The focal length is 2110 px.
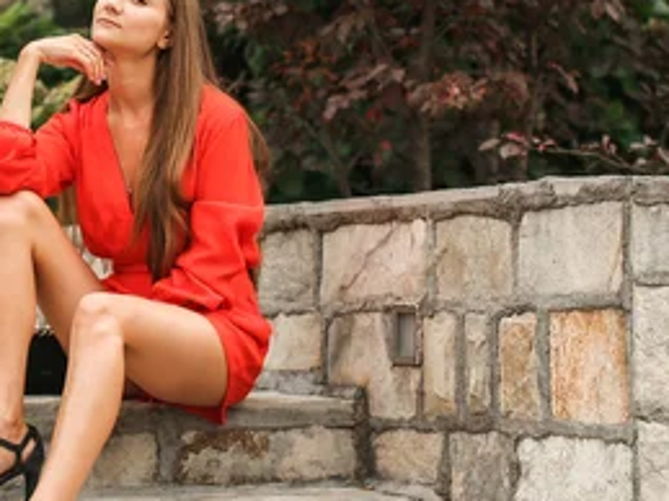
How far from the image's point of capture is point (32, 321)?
14.5 feet

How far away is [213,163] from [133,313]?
45 cm

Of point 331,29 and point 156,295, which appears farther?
point 331,29

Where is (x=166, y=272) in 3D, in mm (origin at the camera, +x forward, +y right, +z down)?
(4631, -369, 48)

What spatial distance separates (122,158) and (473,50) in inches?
67.8

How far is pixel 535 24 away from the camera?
20.5 feet

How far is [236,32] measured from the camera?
6.85 meters

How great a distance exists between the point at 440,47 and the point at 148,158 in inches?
78.7

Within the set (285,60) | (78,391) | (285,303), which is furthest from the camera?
(285,60)

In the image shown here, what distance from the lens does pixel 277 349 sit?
17.7ft

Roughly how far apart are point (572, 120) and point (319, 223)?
1.56m

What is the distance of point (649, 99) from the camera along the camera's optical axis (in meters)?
6.67

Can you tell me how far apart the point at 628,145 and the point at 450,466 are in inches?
82.1

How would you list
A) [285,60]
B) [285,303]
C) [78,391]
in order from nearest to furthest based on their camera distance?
[78,391] → [285,303] → [285,60]

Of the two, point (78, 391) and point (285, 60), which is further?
point (285, 60)

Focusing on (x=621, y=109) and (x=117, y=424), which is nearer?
(x=117, y=424)

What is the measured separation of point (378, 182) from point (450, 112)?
0.56 m

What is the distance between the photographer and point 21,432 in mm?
4397

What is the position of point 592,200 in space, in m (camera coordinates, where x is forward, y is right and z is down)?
(4.15, 0.51, -0.10)

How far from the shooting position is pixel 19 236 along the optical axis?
4440 millimetres

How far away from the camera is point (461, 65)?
6459 millimetres

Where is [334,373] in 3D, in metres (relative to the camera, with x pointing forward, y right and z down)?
(5.16, 0.00, 0.30)

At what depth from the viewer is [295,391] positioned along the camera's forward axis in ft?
17.3
